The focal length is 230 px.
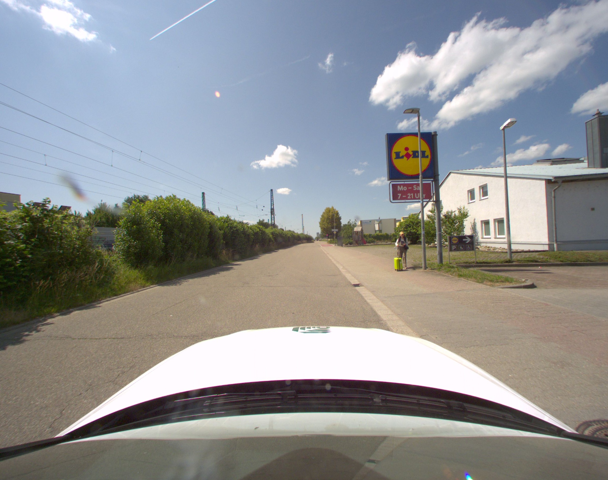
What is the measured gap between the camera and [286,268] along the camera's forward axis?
1223cm

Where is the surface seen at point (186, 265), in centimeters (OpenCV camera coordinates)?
(-537, 116, 1072)

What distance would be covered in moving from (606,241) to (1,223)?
23.3 meters

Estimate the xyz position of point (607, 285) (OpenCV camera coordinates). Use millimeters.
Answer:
(7611, 1121, 5686)

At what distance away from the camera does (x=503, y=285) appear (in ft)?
19.1

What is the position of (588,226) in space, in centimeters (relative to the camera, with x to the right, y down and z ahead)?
(1511, -69, 1207)

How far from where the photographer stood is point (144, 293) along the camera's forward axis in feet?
22.3

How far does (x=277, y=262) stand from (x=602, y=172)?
1793cm

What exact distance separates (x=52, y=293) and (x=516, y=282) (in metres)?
11.7

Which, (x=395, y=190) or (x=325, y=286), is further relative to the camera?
(x=395, y=190)

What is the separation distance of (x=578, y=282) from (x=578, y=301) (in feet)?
7.98

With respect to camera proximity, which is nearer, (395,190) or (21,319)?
(21,319)

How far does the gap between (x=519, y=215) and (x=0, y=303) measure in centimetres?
2207

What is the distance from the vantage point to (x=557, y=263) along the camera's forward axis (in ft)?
31.3

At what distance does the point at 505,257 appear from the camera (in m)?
10.8

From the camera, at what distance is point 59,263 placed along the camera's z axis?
6444mm

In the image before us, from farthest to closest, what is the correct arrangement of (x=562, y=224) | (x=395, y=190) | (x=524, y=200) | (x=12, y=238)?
(x=524, y=200) > (x=562, y=224) > (x=395, y=190) > (x=12, y=238)

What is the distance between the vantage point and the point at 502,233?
1810 centimetres

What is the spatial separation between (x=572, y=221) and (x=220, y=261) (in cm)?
2005

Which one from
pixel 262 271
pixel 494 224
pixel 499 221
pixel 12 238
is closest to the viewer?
pixel 12 238

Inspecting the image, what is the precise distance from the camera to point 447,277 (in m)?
7.35

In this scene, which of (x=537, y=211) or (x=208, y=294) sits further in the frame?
(x=537, y=211)

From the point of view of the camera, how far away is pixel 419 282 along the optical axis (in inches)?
273
